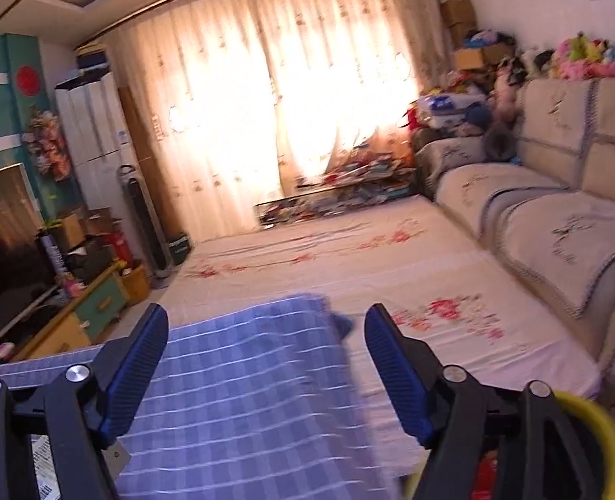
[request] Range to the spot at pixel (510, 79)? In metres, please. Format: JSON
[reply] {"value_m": 1.652}
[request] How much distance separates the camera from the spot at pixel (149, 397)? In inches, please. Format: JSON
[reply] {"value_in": 12.8}
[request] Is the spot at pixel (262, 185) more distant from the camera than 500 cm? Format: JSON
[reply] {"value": false}
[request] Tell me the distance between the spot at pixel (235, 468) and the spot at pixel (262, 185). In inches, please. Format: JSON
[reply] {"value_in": 101.9}
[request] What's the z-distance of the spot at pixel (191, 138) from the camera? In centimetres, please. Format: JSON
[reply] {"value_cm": 250.9}
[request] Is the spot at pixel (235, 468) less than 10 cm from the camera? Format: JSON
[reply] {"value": false}
